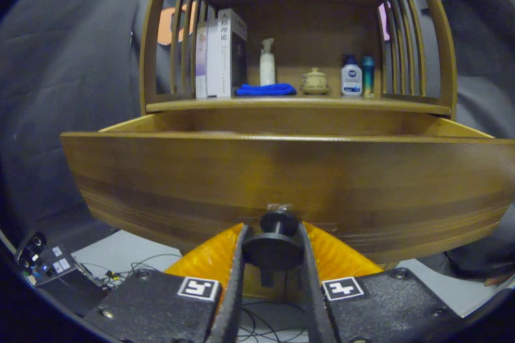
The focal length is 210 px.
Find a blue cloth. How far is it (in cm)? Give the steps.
Location: (275, 89)
Endpoints: (236, 90), (295, 89)
Size in the image = sqrt((295 - 236)**2 + (90 - 89)**2) = 59 px
True size ~ 14.2 cm
Distance from the camera = focal length * true size / size in the image = 210 * 14.2 / 59 = 50.5 cm
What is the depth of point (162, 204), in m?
0.139
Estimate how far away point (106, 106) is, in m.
0.805
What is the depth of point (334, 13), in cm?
52.5
